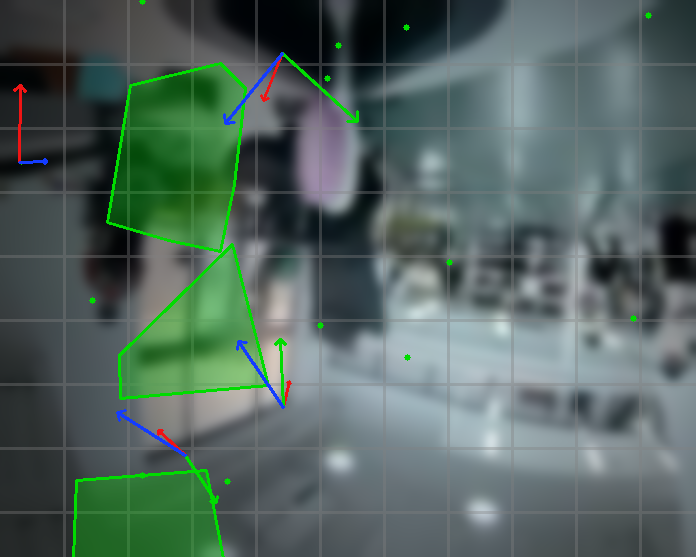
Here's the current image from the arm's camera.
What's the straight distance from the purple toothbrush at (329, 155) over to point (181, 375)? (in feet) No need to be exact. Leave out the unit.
16

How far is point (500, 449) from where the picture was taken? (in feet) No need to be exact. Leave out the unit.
16

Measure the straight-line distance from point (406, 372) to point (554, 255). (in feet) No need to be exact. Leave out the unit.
12

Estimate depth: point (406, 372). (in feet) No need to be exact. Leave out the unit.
19

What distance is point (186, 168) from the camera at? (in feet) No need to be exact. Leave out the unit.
9

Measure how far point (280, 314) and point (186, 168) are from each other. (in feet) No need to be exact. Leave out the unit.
12

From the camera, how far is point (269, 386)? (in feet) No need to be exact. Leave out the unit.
19

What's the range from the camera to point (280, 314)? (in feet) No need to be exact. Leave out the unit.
19

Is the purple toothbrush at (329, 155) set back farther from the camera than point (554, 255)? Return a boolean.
false

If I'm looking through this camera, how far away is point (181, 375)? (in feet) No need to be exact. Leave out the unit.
13

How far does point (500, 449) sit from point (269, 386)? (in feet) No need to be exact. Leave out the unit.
16

